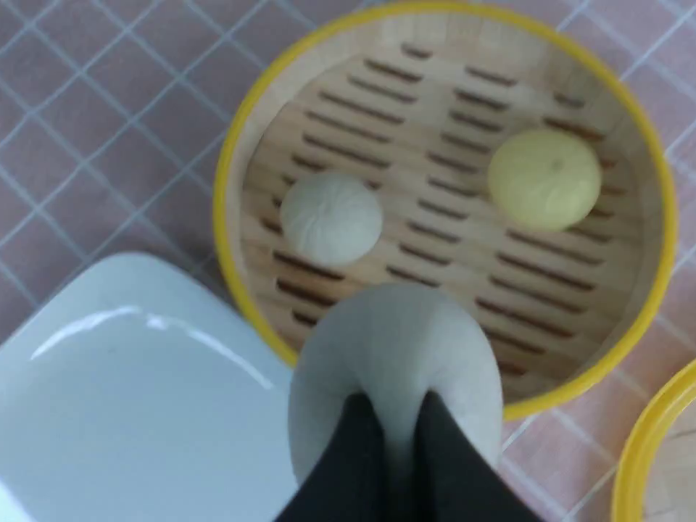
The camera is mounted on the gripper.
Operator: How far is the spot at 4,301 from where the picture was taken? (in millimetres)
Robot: 397 mm
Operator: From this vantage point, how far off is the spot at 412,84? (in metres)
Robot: 0.371 m
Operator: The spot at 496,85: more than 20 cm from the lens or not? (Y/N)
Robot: Y
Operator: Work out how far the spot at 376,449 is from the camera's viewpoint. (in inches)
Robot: 3.7 in
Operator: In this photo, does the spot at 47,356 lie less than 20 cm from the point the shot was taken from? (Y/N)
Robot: N
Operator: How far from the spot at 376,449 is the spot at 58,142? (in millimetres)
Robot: 382 mm
